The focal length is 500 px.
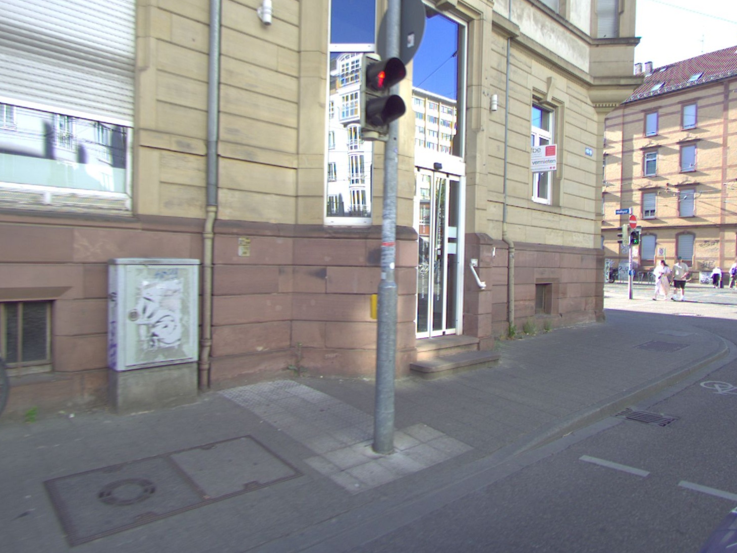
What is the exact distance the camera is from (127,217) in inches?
194

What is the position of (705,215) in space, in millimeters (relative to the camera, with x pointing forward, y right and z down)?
(44132, 28766, -5040)

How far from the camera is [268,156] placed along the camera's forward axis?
570cm

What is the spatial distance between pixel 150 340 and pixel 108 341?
41 cm

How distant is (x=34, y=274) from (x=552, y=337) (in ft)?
27.4

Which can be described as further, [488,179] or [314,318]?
[488,179]

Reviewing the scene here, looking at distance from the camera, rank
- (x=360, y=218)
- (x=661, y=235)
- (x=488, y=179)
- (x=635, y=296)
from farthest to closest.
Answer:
(x=661, y=235)
(x=635, y=296)
(x=488, y=179)
(x=360, y=218)

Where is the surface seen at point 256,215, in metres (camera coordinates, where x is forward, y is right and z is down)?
(5.66, -1.28, -0.68)

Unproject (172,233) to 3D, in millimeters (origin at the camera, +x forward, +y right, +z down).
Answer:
(4997, -2001, -420)

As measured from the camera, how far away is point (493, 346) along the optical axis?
8160mm

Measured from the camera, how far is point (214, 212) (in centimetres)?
529

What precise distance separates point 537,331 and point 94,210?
818 cm

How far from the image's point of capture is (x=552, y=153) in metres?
10.2

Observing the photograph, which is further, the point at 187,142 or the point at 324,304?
the point at 324,304

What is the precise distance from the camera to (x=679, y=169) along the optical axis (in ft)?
150

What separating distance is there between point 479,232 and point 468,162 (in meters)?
0.98

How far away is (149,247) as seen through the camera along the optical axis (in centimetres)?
486

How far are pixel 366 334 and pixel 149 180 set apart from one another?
2.88 m

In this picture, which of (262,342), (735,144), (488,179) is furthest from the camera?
(735,144)

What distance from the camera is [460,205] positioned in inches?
281

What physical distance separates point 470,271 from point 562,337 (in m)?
3.42

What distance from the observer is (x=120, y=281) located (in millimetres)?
4330

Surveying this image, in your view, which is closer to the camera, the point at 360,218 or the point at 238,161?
the point at 238,161
